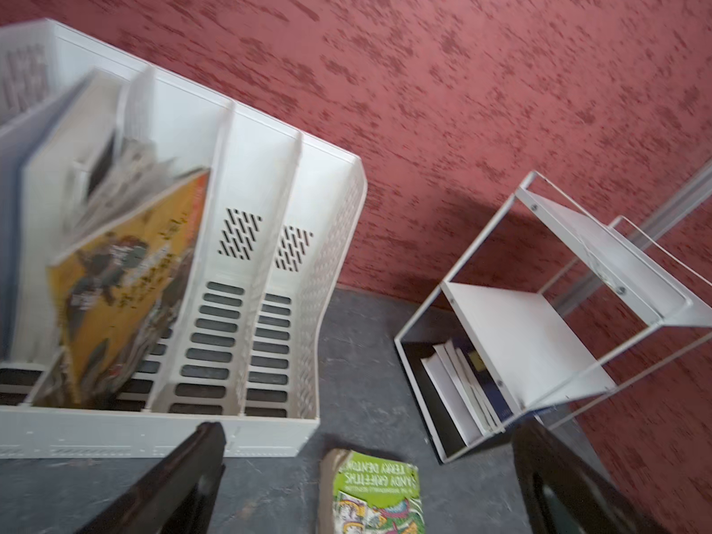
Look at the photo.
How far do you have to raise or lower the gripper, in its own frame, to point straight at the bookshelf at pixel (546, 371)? Down: 24.4 cm.
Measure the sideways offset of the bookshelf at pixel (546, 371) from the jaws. Right: 26.1 cm.
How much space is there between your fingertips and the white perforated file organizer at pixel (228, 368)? ~37.2 cm.
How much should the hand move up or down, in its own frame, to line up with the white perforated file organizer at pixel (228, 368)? Down: 21.1 cm.
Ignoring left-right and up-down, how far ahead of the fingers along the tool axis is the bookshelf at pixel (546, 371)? ~26.5 cm.
